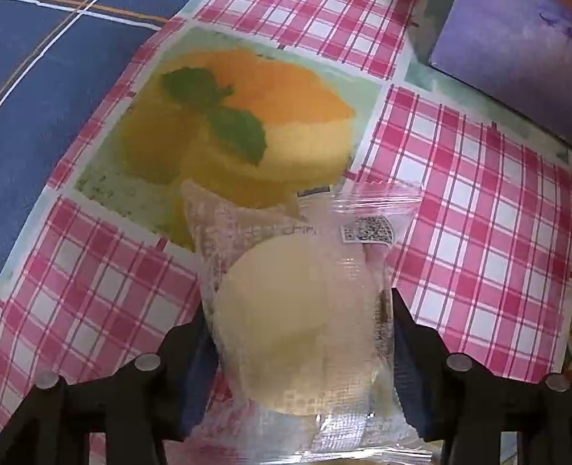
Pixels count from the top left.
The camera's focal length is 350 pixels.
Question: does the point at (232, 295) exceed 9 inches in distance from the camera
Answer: no

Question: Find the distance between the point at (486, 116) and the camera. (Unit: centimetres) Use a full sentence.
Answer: The depth of the point at (486, 116) is 16.1 centimetres.

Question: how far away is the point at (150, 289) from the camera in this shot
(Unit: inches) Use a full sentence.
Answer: The point at (150, 289) lies at roughly 5.2 inches from the camera.

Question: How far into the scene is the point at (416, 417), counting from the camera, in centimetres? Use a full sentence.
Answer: Along the camera's viewing axis, the point at (416, 417) is 7.2 centimetres out.

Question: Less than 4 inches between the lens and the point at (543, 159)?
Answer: no

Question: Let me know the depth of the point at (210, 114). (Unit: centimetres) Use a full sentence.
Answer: In this image, the depth of the point at (210, 114) is roughly 15.6 centimetres.

